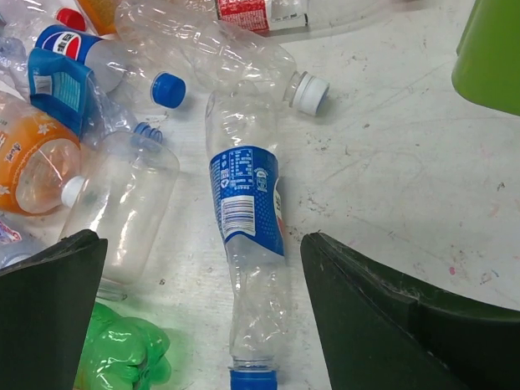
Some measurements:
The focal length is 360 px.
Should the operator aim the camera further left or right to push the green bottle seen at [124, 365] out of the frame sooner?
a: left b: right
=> b
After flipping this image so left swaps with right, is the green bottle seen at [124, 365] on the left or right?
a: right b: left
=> a
